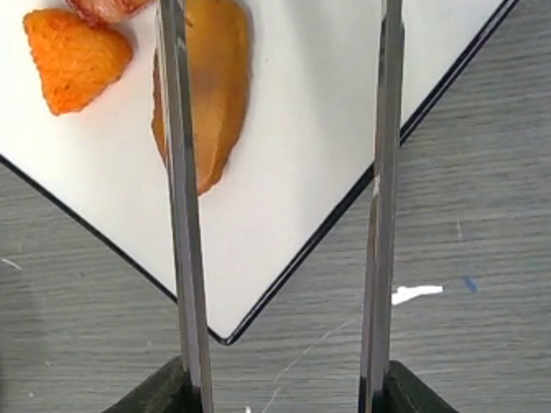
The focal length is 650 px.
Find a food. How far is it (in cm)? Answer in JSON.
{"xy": [79, 58], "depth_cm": 21.1}
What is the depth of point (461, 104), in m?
0.214
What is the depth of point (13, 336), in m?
0.302
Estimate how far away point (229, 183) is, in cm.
22.7
